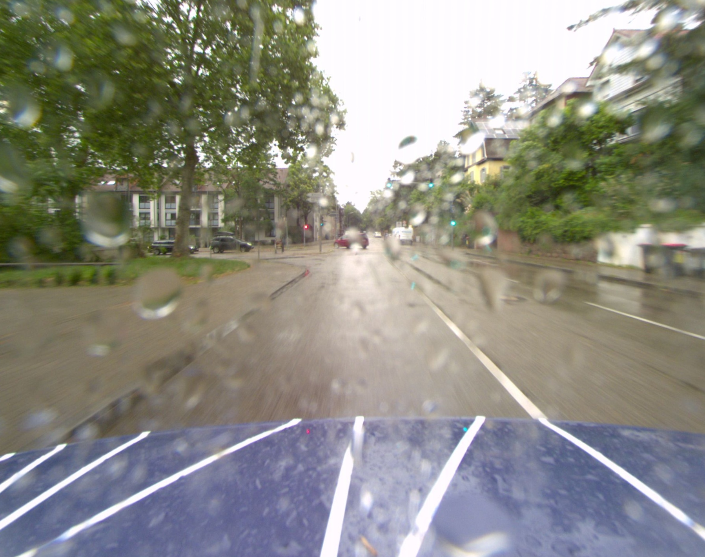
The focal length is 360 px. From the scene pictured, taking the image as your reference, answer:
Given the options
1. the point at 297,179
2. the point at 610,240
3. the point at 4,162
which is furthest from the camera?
the point at 297,179

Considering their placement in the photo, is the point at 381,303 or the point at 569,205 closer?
the point at 381,303

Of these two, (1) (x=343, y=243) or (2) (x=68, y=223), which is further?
(1) (x=343, y=243)

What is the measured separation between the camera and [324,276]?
13.8 meters

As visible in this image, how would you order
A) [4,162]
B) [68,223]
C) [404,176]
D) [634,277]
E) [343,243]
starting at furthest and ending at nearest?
[404,176]
[343,243]
[4,162]
[68,223]
[634,277]

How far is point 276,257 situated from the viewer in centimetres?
2677

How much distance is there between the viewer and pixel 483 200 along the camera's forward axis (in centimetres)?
3021

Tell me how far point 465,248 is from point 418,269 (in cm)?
1976

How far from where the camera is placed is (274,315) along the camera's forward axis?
748 centimetres

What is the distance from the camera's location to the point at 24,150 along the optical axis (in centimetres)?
1981

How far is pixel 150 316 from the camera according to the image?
7.15 m

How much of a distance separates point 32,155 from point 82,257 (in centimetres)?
1191

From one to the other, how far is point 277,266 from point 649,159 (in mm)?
19662

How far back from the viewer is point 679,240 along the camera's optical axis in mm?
11594

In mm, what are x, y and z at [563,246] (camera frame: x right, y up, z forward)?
(10765, 1635, 17854)

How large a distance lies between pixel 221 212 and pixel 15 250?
4348 centimetres

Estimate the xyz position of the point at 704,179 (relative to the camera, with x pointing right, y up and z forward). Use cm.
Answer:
(1108, 313, 1068)

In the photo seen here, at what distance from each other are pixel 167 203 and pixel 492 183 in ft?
159

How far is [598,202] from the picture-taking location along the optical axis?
20667 millimetres

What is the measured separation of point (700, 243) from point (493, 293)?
7.64 meters

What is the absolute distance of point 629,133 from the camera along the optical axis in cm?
2072

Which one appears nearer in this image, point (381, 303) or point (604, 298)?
point (381, 303)

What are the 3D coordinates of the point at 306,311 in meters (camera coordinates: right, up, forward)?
(-0.96, -0.67, 7.77)
